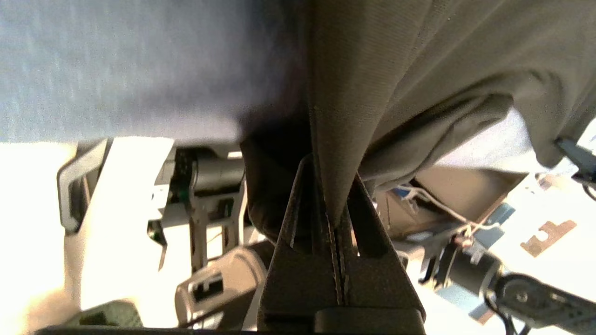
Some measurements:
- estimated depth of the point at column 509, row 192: 108.2 cm
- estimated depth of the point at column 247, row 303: 32.0 cm
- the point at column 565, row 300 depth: 46.9 cm
